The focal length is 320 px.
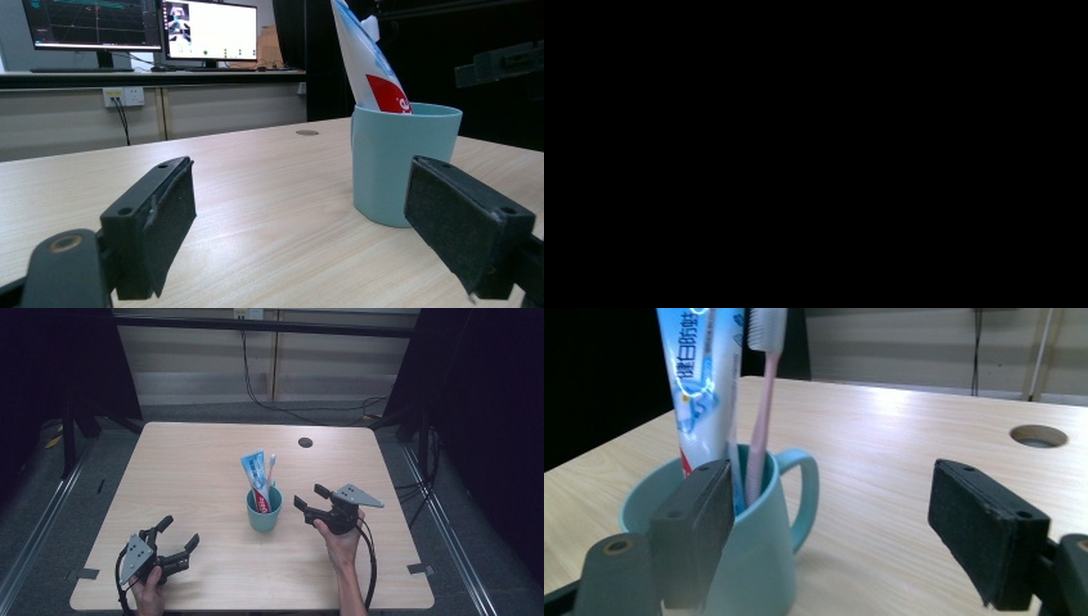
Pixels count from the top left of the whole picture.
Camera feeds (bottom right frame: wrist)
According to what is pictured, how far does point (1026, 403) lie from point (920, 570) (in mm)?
297

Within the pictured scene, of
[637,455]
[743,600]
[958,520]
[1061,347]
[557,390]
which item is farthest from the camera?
[1061,347]

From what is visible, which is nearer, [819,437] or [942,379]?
[819,437]

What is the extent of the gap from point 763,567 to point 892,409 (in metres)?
0.323

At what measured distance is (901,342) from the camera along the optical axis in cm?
140.3

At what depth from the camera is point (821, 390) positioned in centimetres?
53.5

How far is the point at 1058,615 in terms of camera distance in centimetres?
6.3

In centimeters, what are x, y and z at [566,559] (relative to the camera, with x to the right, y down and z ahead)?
(-23.2, 9.0, 28.2)

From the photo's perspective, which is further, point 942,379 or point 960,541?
point 942,379

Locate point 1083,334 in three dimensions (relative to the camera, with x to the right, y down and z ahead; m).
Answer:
(0.902, -0.432, 1.091)

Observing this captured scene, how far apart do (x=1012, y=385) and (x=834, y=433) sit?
46.75 inches

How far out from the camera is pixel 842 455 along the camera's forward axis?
35.7 centimetres

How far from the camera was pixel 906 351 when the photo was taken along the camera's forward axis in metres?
1.416

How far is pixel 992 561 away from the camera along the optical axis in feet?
0.239

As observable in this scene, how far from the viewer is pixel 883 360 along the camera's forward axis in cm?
149.5

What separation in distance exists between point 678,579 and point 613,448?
498mm

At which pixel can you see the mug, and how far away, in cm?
[751, 574], 16.7 cm

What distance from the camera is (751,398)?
1.837 feet
